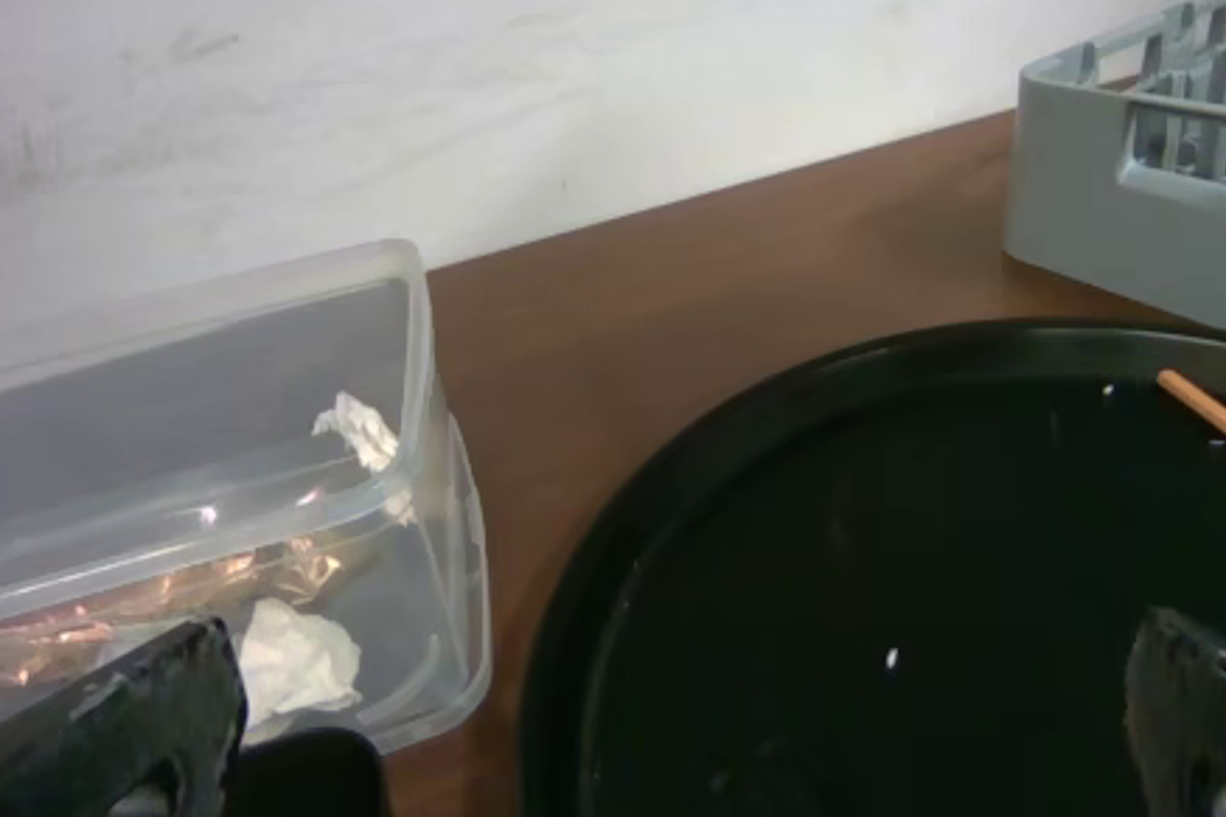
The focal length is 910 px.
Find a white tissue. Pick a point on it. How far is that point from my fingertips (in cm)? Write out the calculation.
Where the fingertips would meet: pixel (680, 665), depth: about 9.5 cm
White tissue: pixel (298, 649), depth: about 28.9 cm
Forward = object depth - fingertip depth = 28.9 - 9.5 = 19.4 cm
Right of the fingertips: about -12.4 cm
Down from the fingertips: about 6.4 cm
Distance = sqrt(forward^2 + right^2 + down^2) = sqrt(19.4^2 + (-12.4)^2 + 6.4^2) = 23.9 cm
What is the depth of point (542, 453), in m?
0.427
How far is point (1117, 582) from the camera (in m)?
0.310
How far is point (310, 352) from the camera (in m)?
0.396
